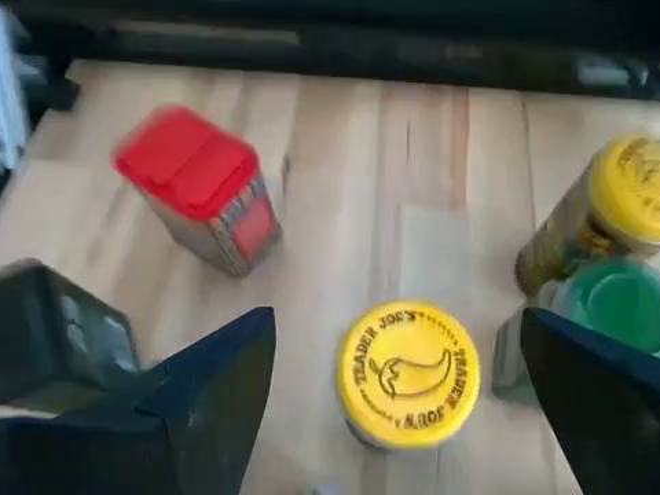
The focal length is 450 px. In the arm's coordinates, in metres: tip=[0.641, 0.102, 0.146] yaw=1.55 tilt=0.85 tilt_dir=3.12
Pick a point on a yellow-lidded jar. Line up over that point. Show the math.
Yellow-lidded jar: pixel (407, 371)
Spot straight below the gripper: (390, 362)
Offset right in the picture ~ 0.006 m
Offset up in the picture ~ -0.003 m
Picture right, in the arm's axes = (cos(yaw), sin(yaw)) = (cos(1.55), sin(1.55)) = (0.021, 1.000)
Picture up, in the arm's axes = (-sin(yaw), cos(yaw)) = (-1.000, 0.021)
Move = offset right * picture right + offset up * picture up = 0.006 * (0.021, 1.000) + (-0.003) * (-1.000, 0.021) = (0.003, 0.006) m
Goal = tip + move = (0.641, 0.102) + (0.003, 0.006) = (0.644, 0.108) m
Distance to move = sqrt(0.003**2 + 0.006**2) = 0.007 m
Lined up to begin with (within 0.02 m)? 0.007 < 0.02, so yes
